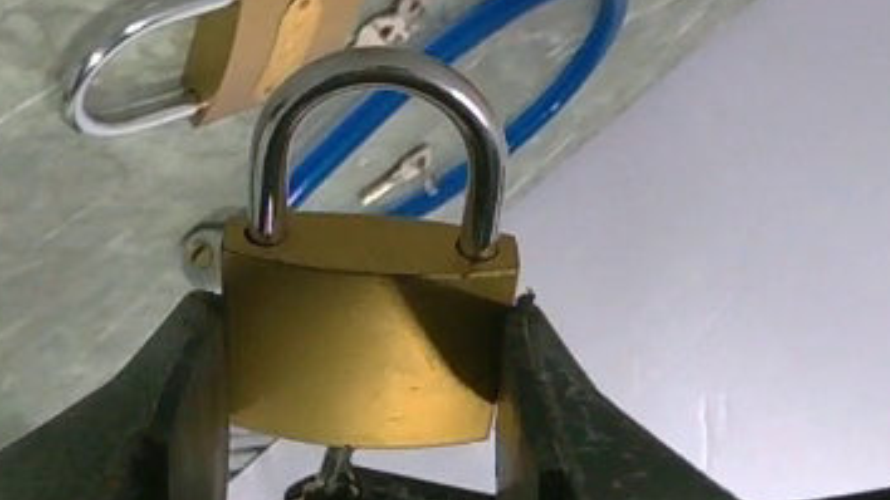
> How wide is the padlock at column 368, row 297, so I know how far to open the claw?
Roughly 36 mm
